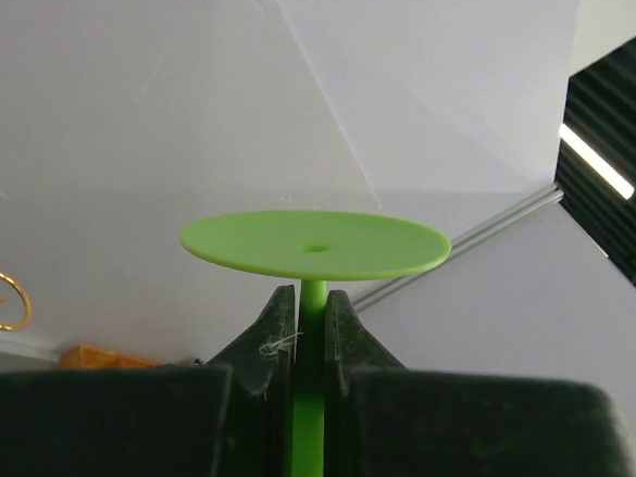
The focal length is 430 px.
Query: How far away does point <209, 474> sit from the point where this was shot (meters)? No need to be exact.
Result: Looks like 0.03 m.
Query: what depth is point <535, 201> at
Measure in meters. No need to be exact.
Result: 0.94 m from the camera.
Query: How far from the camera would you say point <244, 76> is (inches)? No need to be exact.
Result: It's about 18 in away.
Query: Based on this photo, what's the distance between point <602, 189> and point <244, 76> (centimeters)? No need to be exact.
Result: Just about 304 cm.
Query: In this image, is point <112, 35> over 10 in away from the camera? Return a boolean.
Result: true
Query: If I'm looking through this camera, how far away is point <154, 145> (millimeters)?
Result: Roughly 474 mm from the viewpoint.
